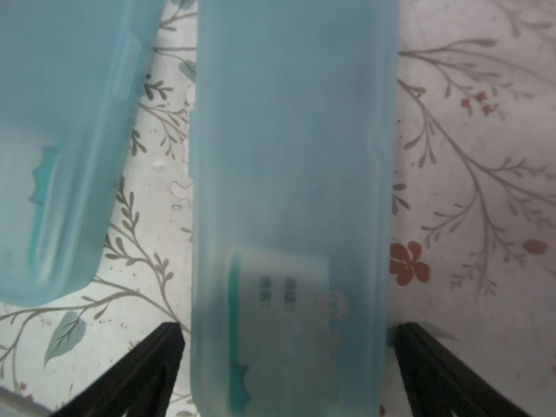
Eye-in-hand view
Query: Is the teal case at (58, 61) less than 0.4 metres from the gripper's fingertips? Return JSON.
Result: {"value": true}
